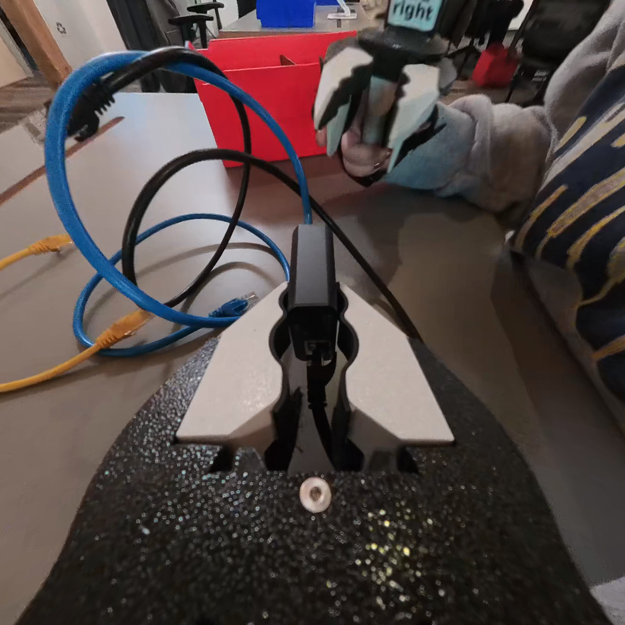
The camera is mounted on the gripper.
> Relative to pixel (153, 45), how far back does pixel (487, 48) sit (m)?
1.46 metres
> Relative to pixel (308, 207), how far back does pixel (514, 6) sit (m)?
2.63 metres
> Relative to pixel (160, 243), how far back does pixel (283, 45) sit (m)?
0.16 metres
> Work out how far pixel (59, 56) is from the camera's viewpoint. In m, please.
2.39 metres
